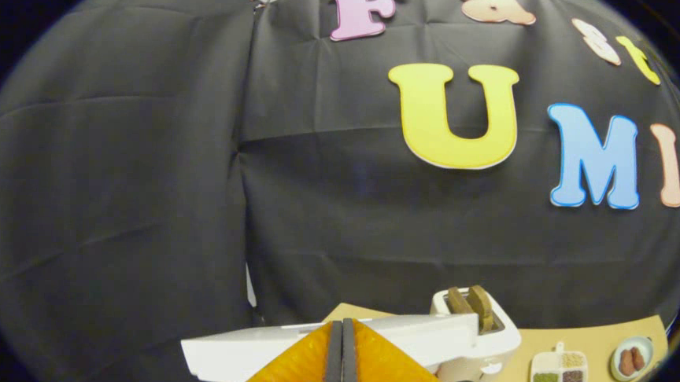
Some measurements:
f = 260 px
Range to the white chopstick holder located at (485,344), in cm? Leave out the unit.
29.2

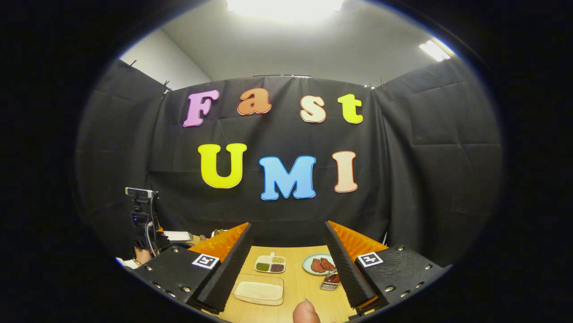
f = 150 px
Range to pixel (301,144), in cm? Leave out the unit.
89.7

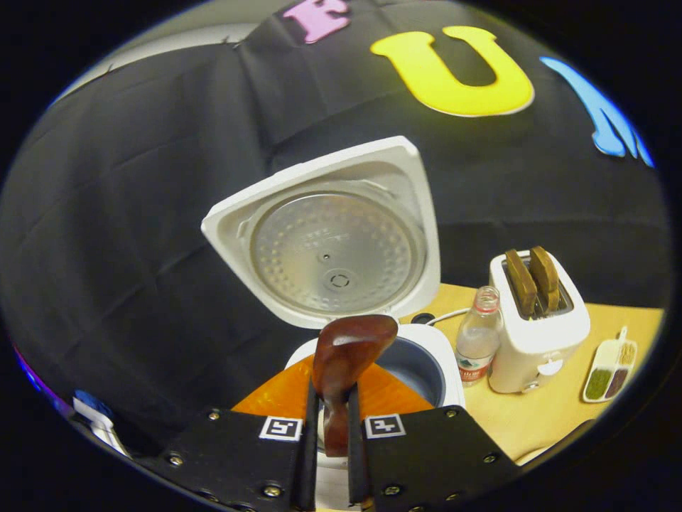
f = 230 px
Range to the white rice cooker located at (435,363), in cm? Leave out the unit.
20.0

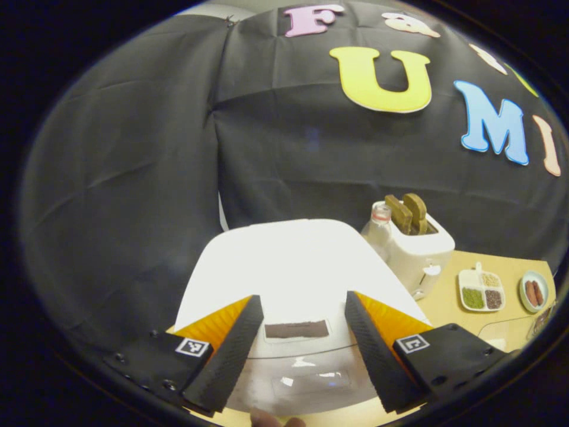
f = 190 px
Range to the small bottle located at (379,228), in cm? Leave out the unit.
33.9

